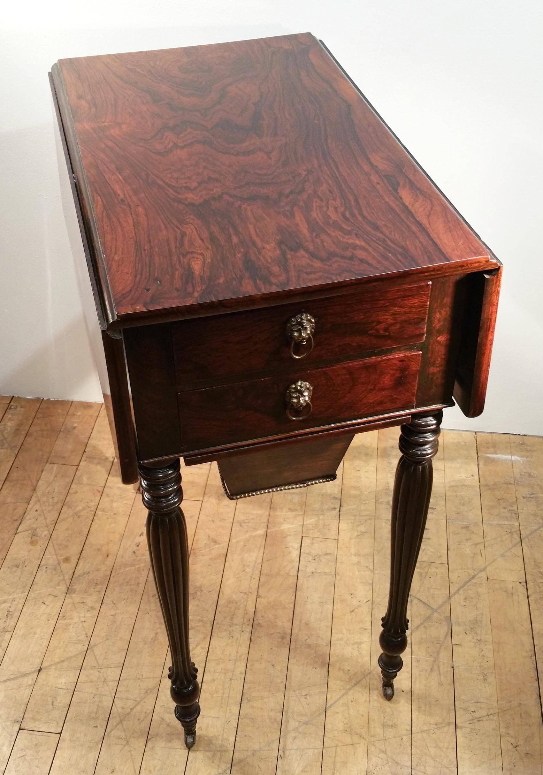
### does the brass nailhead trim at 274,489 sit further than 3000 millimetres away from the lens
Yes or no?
No.

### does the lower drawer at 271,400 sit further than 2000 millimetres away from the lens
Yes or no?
No.

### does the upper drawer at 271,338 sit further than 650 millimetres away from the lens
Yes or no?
Yes.

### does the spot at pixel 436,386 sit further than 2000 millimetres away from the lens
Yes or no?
No.

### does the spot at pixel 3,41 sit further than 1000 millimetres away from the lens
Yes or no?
Yes.

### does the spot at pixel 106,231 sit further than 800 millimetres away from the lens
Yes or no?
Yes.

